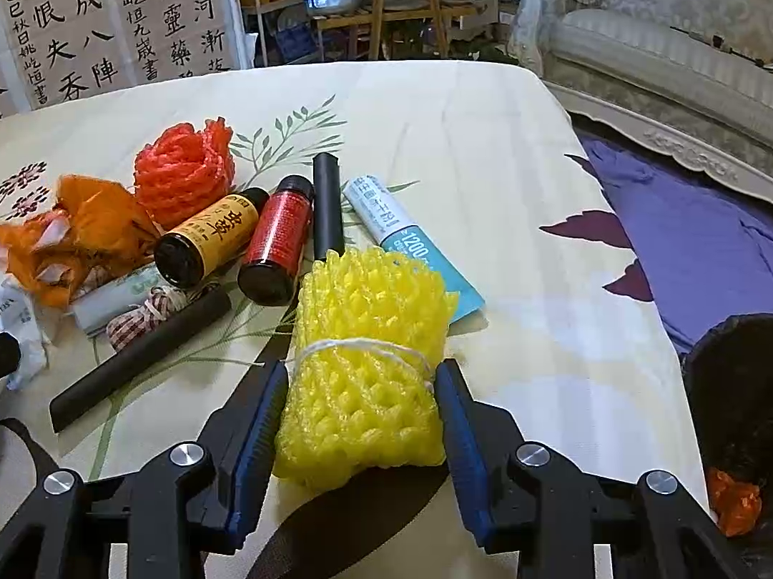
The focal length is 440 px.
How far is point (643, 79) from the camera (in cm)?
118.8
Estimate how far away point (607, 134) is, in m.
1.50
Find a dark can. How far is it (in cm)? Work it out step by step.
Pixel: (267, 274)
Edge pixels: (253, 233), (304, 246)
Apparent size = √((304 - 253)² + (246 - 233)²) = 53 px
Actual size ≈ 2.2 cm
Depth = focal length · actual size / apparent size = 440 · 2.2 / 53 = 18.3 cm
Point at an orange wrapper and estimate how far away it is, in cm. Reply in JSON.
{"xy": [184, 171], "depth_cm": 18.7}
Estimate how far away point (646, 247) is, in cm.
104.6
